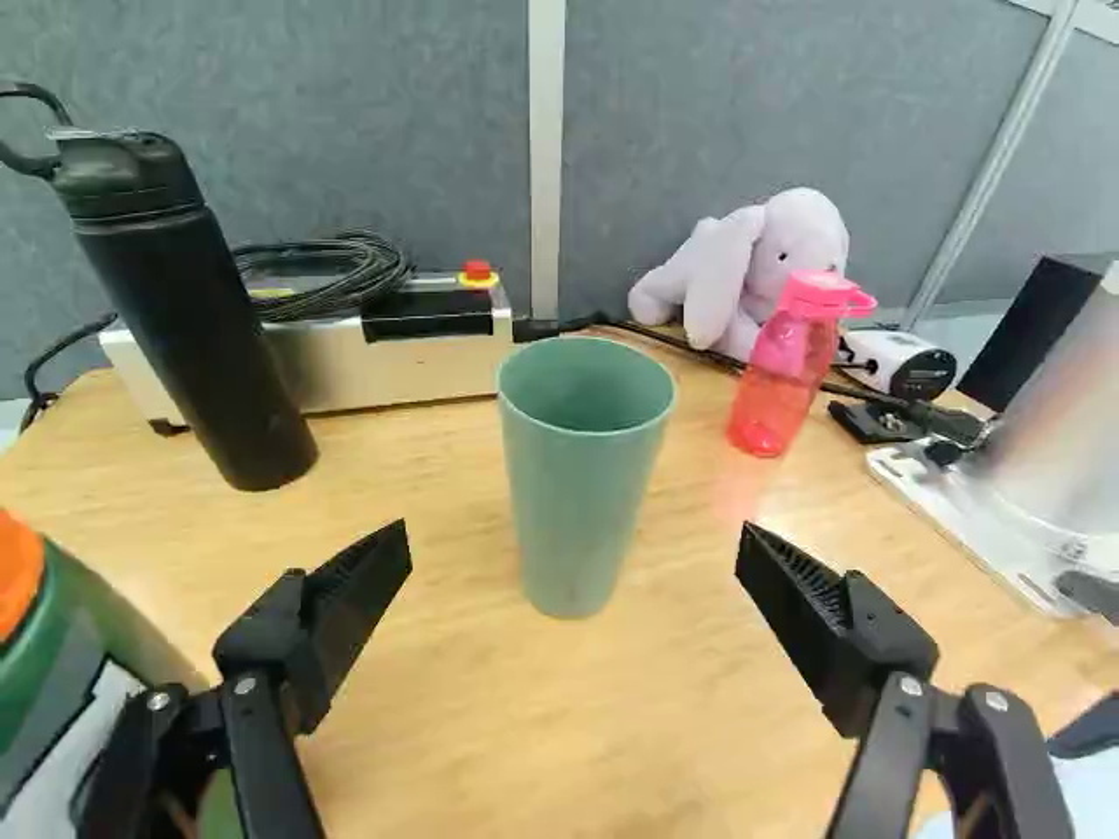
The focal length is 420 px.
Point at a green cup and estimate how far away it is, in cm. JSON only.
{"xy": [586, 455], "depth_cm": 17.6}
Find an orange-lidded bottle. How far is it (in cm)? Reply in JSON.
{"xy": [104, 635], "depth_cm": 9.8}
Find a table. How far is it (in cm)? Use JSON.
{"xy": [527, 754], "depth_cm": 22.0}
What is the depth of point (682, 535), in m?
0.339
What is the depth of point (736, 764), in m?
0.220
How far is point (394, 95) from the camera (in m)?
0.450
